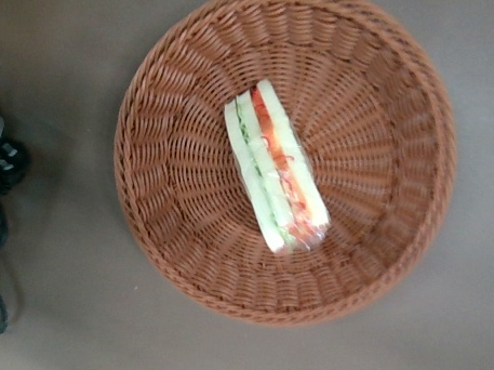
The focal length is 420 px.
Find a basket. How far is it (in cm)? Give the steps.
Position in the image: (413, 107)
Endpoints: (115, 178), (453, 130)
Span in the image = √((453 - 115)² + (178 - 130)²) = 341 px
True span ≈ 28.7 cm
Distance = focal length · true span / span in the image = 420 · 28.7 / 341 = 35.3 cm
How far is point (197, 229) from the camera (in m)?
0.424
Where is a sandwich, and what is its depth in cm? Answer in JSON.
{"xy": [275, 167], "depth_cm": 31.9}
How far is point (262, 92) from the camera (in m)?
0.352
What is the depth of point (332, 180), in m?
0.395
